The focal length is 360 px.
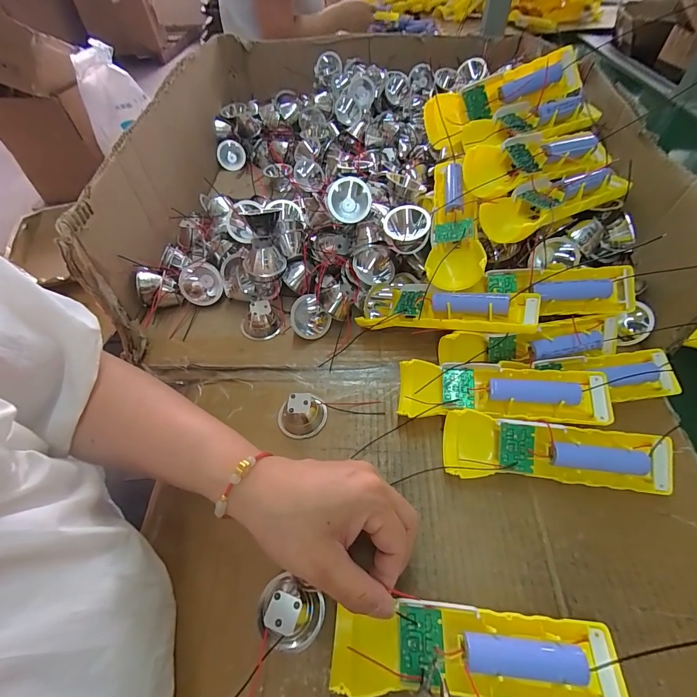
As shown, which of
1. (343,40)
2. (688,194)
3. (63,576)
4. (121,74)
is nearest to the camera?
(63,576)

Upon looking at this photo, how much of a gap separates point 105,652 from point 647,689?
289 mm

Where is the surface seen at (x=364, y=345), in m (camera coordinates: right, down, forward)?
(0.016, -0.003, 0.367)

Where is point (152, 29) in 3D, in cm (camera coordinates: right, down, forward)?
(-94.8, -153.9, 176.3)

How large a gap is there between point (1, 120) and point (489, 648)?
5.457 feet

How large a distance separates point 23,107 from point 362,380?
142.6 centimetres

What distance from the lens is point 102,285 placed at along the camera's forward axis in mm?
301

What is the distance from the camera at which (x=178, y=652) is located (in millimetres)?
232

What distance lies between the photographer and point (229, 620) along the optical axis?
0.796ft

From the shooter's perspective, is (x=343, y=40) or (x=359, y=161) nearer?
(x=359, y=161)

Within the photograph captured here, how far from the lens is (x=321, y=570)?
7.72 inches

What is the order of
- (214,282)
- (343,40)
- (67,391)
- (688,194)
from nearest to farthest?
1. (67,391)
2. (688,194)
3. (214,282)
4. (343,40)

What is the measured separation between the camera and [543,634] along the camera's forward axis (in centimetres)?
21.1

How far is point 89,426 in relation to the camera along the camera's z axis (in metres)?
0.245

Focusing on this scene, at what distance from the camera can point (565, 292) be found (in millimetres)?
314

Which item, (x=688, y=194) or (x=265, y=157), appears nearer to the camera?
(x=688, y=194)

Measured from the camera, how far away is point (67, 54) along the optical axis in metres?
0.975

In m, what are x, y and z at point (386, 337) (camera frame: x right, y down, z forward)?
(0.039, -0.012, 0.374)

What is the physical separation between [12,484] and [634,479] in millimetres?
373

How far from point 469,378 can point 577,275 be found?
0.130 meters

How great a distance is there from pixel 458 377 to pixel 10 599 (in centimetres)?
29.0

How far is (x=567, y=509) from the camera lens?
0.870 feet

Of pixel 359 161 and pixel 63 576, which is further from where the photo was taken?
pixel 359 161
